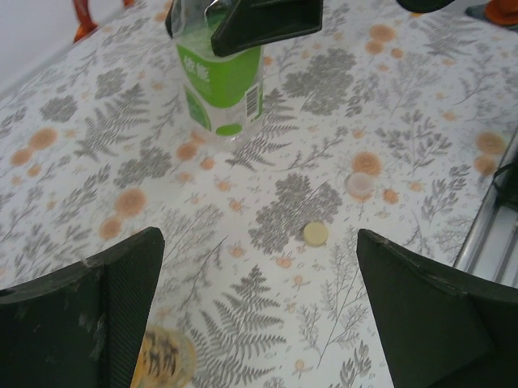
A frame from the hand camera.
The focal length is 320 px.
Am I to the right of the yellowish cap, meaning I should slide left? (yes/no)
no
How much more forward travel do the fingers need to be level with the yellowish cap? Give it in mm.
131 mm
